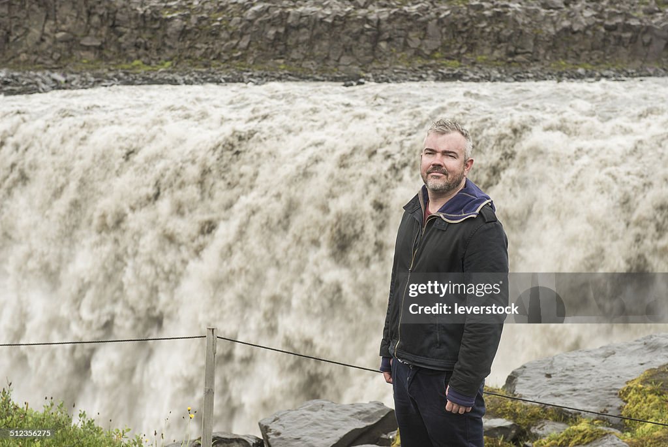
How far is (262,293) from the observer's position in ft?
37.0

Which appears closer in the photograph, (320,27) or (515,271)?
(515,271)

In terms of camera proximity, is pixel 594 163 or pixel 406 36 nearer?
pixel 594 163

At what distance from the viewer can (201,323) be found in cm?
1145

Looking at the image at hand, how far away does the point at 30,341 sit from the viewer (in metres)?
12.5

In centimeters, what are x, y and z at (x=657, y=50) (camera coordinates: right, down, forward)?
(1235, -659, 2423)

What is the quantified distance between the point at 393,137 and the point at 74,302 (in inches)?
282

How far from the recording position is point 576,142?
11672mm

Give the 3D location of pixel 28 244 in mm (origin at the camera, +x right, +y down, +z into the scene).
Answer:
(-6484, 436, 13461)

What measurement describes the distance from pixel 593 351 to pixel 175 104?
1245 cm

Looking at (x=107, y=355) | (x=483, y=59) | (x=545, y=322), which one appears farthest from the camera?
(x=483, y=59)

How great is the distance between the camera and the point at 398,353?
145 inches

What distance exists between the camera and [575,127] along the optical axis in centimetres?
1233

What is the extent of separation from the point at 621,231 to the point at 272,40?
19.9 m

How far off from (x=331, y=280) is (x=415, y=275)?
7.42 meters

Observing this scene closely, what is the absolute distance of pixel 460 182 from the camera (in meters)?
3.56

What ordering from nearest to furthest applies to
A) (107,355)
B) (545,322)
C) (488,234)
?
(488,234) < (545,322) < (107,355)

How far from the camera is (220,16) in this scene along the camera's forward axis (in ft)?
93.4

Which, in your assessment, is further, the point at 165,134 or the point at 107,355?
the point at 165,134

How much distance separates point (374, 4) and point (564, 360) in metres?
22.9

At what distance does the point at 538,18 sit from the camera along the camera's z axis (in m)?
26.1

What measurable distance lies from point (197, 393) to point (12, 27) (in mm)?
23709

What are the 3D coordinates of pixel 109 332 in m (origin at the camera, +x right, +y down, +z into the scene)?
(-4.25, 2.06, 12.01)
